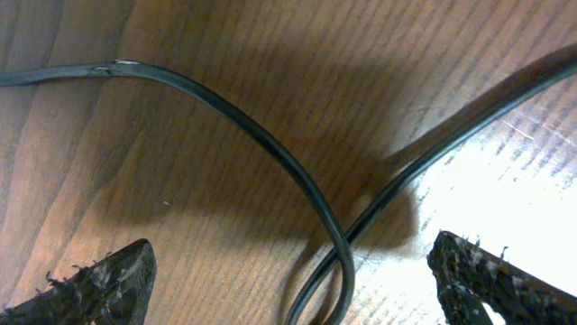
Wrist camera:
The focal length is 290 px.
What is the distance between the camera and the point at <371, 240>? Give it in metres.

0.113 metres

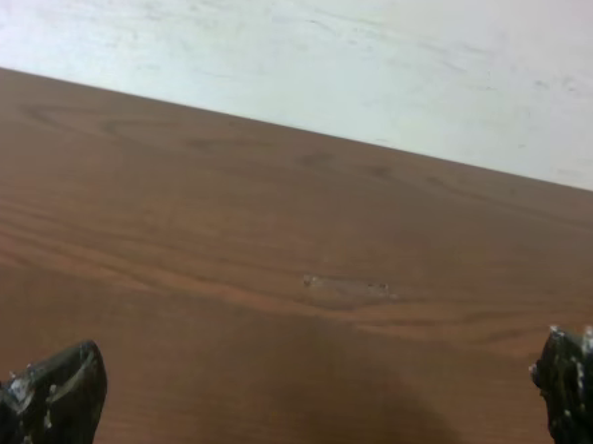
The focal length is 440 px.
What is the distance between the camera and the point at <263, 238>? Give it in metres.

0.405 metres

